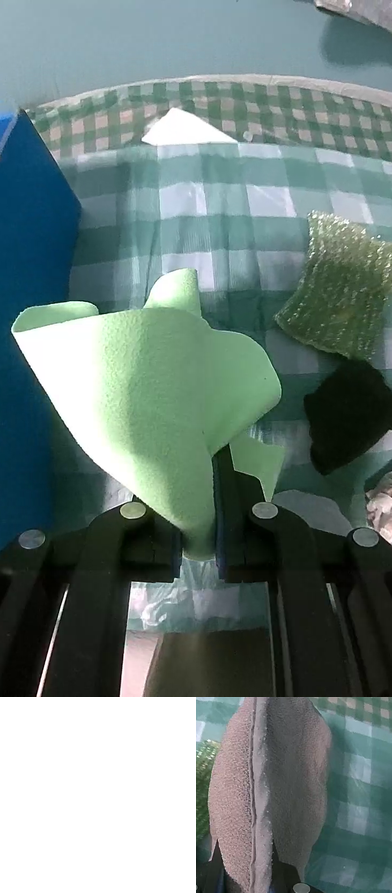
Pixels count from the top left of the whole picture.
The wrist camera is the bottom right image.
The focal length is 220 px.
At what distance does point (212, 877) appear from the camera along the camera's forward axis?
0.081 metres

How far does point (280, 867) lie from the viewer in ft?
0.308

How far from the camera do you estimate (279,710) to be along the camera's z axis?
0.401ft

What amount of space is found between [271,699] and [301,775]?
51 mm

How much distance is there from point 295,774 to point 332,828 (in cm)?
11.8

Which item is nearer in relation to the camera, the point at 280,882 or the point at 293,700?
the point at 280,882

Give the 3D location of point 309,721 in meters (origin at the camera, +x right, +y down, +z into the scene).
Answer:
(0.013, -0.053, 0.158)

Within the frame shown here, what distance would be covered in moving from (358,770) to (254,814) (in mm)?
187

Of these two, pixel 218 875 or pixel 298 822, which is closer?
pixel 218 875

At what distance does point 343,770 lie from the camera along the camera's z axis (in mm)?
251

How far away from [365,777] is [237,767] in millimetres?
186

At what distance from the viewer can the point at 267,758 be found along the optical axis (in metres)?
0.102

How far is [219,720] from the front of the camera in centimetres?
25.3

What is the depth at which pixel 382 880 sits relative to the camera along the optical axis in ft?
0.750

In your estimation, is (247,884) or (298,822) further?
(298,822)

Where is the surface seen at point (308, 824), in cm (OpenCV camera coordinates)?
(1.1, 2.0, 15.3)

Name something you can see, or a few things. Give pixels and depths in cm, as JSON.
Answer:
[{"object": "grey fleece mitt", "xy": [273, 780], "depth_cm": 11.0}]

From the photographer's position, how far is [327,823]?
23.8cm
